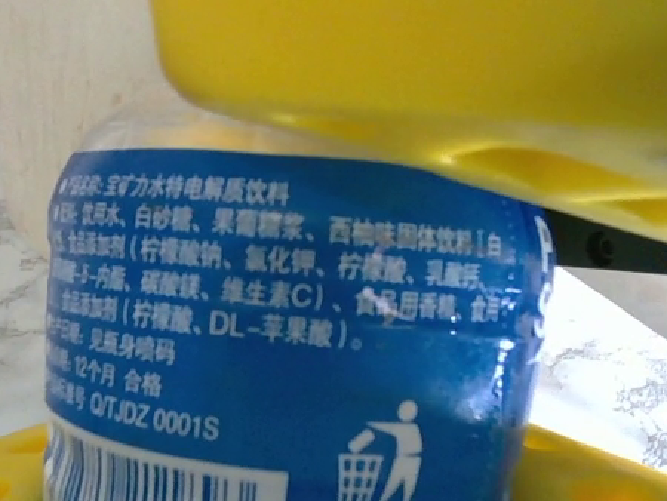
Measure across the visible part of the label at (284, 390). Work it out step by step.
Actual size ≈ 5.3 cm
Edge pixels: (47, 384), (527, 397)
Size in pixels = √((527 − 47)² + (397 − 384)²) = 480 px
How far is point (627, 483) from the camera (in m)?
0.071
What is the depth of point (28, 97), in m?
0.329
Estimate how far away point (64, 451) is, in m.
0.063
